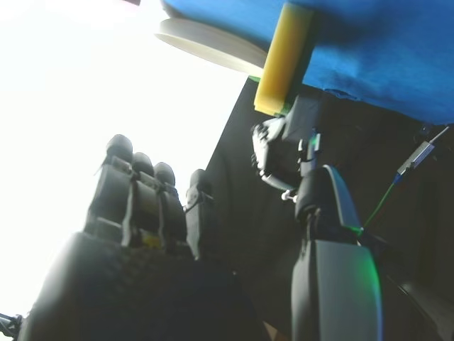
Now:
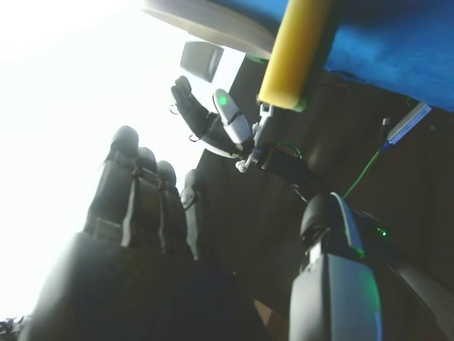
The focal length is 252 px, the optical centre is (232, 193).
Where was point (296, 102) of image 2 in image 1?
[282, 106]
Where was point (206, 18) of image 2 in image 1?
[211, 41]
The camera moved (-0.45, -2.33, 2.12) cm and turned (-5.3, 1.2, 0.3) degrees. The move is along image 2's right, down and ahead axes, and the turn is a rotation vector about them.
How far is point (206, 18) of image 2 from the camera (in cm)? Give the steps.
Match in image 1: (211, 41)
Lens distortion: too large to triangulate
Depth by eye ≈ 19.3 cm
